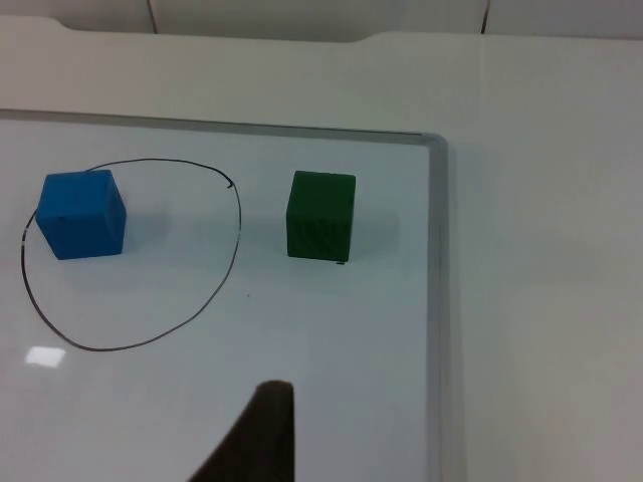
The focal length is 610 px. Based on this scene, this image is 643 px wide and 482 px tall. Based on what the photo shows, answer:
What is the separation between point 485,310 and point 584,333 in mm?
69

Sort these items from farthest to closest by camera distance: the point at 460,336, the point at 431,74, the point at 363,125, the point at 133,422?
the point at 431,74
the point at 363,125
the point at 460,336
the point at 133,422

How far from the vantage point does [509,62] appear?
0.672 metres

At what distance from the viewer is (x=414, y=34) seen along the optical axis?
71.4cm

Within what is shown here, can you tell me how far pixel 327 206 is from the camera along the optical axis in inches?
17.91

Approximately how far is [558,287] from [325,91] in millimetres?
317

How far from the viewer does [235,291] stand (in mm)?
468

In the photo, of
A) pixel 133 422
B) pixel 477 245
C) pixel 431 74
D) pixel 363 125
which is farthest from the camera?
pixel 431 74

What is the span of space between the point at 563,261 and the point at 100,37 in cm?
56.8

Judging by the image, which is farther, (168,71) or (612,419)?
(168,71)

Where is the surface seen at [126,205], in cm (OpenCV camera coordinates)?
(-16.8, -4.6, 53.2)

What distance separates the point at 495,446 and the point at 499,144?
12.03 inches

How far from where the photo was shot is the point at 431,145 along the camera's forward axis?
0.579 metres

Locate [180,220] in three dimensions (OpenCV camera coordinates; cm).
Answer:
(-11.9, -3.2, 51.9)

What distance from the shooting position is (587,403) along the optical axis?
1.339 feet

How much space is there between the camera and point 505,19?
0.710m

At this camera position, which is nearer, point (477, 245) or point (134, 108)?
point (477, 245)

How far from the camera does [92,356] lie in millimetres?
432

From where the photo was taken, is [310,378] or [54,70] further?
[54,70]

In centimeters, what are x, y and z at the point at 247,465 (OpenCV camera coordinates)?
(-1.0, 2.9, 8.6)

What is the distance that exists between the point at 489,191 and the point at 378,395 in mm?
230

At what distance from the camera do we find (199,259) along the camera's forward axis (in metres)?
0.490

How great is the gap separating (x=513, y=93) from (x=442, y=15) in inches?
5.87
